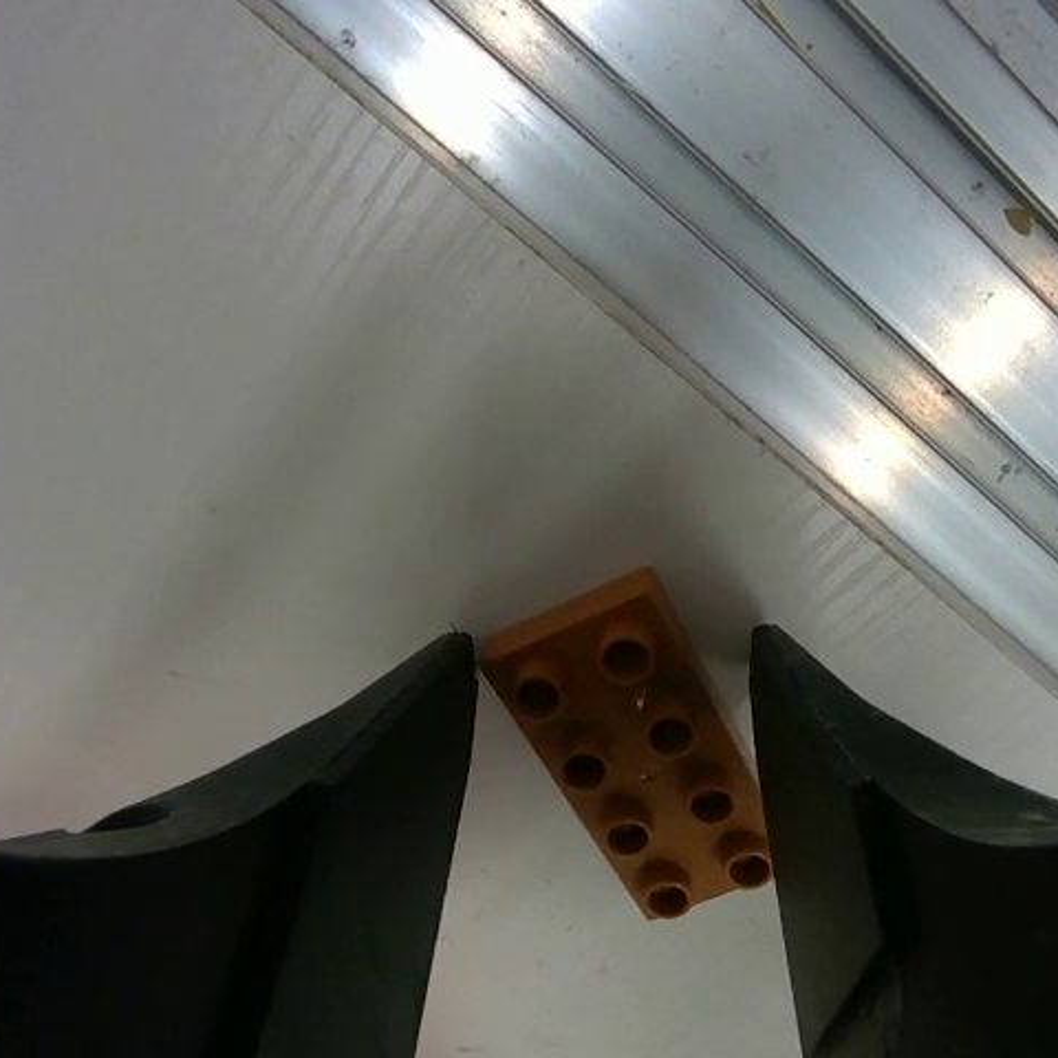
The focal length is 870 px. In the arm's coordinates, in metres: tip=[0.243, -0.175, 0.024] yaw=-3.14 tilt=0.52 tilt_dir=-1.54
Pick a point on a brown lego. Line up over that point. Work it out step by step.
Brown lego: at (602, 682)
Where the gripper would land: (613, 648)
Error right in the picture ~ -0.001 m
Error up in the picture ~ -0.002 m
Picture right, in the arm's axes = (cos(yaw), sin(yaw)) = (cos(-3.14), sin(-3.14)) = (-1.000, -0.002)
Picture up, in the arm's axes = (-sin(yaw), cos(yaw)) = (0.002, -1.000)
Move = error right * picture right + error up * picture up = -0.001 * (-1.000, -0.002) + (-0.002) * (0.002, -1.000) = (0.001, 0.002) m
Target = tip + move = (0.243, -0.175) + (0.001, 0.002) = (0.244, -0.173) m
Length of the move = sqrt(0.001**2 + 0.002**2) = 0.002 m
Lined up before moving (within 0.02 m)? 0.002 < 0.02, so yes
